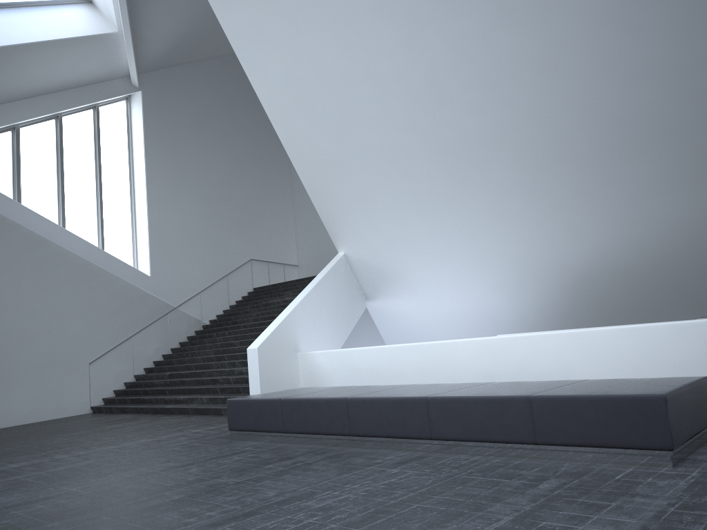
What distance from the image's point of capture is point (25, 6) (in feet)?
46.4

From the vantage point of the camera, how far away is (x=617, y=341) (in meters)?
8.71

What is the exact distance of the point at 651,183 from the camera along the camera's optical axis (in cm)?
979

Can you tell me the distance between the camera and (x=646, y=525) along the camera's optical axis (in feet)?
11.6

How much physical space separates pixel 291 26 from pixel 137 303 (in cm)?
998

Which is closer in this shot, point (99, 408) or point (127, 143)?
point (99, 408)

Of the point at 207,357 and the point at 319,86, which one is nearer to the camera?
the point at 319,86

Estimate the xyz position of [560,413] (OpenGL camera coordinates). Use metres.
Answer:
(1.81, -1.31, -5.37)

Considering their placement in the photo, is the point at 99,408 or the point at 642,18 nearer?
the point at 642,18

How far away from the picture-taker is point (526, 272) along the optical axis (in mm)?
13442

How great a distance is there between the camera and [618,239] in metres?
11.2

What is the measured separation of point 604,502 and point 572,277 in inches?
365

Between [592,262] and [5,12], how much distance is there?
13.7m

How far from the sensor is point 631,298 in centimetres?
1229

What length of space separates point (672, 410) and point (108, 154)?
17.3m

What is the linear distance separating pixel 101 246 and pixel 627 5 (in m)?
14.7

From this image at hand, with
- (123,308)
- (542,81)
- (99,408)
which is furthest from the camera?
(123,308)

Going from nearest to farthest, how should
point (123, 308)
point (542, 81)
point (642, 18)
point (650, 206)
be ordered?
point (642, 18) → point (542, 81) → point (650, 206) → point (123, 308)

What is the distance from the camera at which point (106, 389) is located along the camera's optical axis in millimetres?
16405

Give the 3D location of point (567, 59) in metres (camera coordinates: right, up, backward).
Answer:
(3.08, 2.96, -8.83)

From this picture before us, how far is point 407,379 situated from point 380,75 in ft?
18.2

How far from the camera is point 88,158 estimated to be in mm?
17688

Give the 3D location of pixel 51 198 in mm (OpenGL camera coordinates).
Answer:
(-8084, 1783, -16387)
